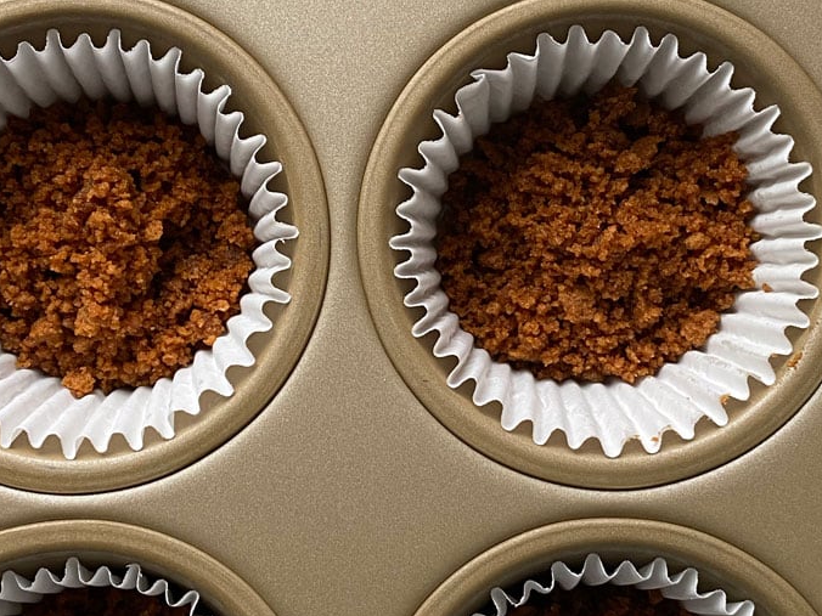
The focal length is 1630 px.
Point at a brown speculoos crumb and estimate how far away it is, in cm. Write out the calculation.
Location: (594, 237)
Opposite edges: (440, 270), (750, 204)
Span in pixels = √((750 - 440)² + (270 - 204)²) = 317 px
Physical span ≈ 4.9 cm
Depth = focal length · physical span / span in pixels = 1630 · 4.9 / 317 = 25.2 cm
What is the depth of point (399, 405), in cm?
24.2
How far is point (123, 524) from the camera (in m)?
0.243
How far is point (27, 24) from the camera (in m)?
0.244
